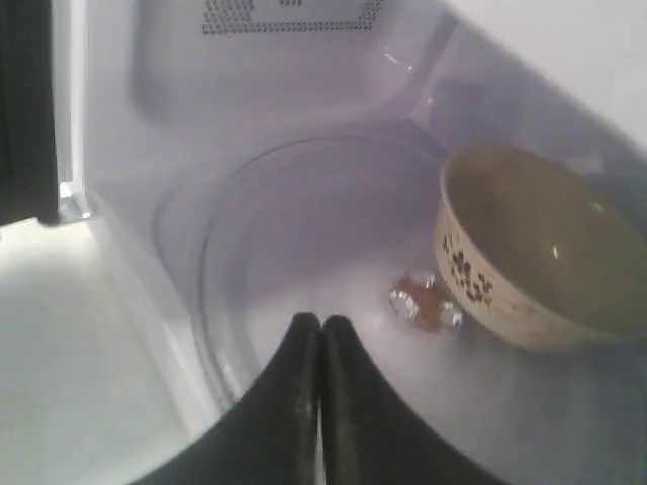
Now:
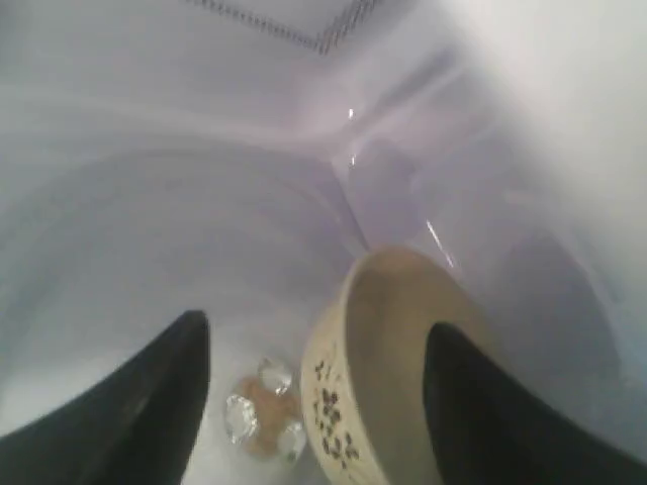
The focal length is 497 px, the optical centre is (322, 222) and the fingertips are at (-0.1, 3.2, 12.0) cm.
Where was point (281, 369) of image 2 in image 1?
[424, 271]
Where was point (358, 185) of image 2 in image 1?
[441, 124]
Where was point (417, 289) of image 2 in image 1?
[509, 176]
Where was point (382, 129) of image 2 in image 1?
[440, 71]
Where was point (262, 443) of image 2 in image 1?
[427, 320]
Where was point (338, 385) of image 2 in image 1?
[460, 243]
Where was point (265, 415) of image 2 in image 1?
[422, 300]
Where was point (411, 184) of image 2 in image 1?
[484, 103]
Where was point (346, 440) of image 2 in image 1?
[480, 279]
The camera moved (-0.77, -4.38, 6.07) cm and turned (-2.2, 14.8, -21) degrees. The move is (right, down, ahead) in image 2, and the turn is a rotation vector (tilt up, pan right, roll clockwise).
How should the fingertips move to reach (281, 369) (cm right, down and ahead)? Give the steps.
In image 1: (424, 271)
Lens distortion: small
Without the rotation = (424, 271) rotated by (2.2, -14.8, 21) degrees = (276, 261)
Disparity in y = 261 − 369 = -108 px
Pixels from centre = 261 − 222 = 39 px
Depth = (focal length × move down − pixels from centre × move ahead) / disparity = (497 × (-4.38) − 39 × 6.07) / (-108) = (-2176.86 − 236.73) / (-108) = -2413.59 / (-108) = 22.3 cm
Right of the camera = (x − centre x) × depth / focal length = (281 − 322) × 22.3 / 497 = -1.8 cm
Down from the camera = (y − centre y) × depth / focal length = (369 − 222) × 22.3 / 497 = 6.6 cm
From the fingertips = (right, down, depth) − fingertips = (-1.8, 6.6, 22.3) − (-0.1, 3.2, 12.0) = (-1.7, 3.4, 10.3) cm
If I closed now, would that point be between the fingertips? no
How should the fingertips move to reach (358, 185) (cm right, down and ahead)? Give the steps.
In image 1: (441, 124)
Lens distortion: small
Without the rotation = (441, 124) rotated by (2.2, -14.8, 21) degrees = (343, 133)
Disparity in y = 133 − 185 = -52 px
Pixels from centre = 133 − 222 = -89 px
Depth = (focal length × move down − pixels from centre × move ahead) / disparity = (497 × (-4.38) − (-89) × 6.07) / (-52) = (-2176.86 − (-540.23)) / (-52) = -1636.63 / (-52) = 31.5 cm
Right of the camera = (x − centre x) × depth / focal length = (358 − 322) × 31.5 / 497 = 2.3 cm
Down from the camera = (y − centre y) × depth / focal length = (185 − 222) × 31.5 / 497 = -2.3 cm
From the fingertips = (right, down, depth) − fingertips = (2.3, -2.3, 31.5) − (-0.1, 3.2, 12.0) = (2.4, -5.5, 19.5) cm
If I closed now, would that point be between the fingertips? no
